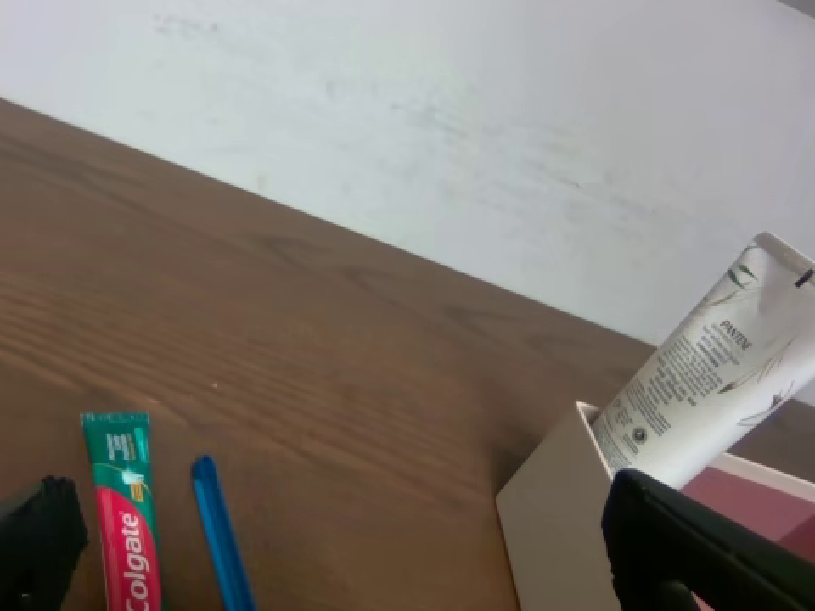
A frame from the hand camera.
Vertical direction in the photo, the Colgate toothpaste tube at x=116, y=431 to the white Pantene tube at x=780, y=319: up.
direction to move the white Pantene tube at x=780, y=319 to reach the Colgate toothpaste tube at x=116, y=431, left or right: left
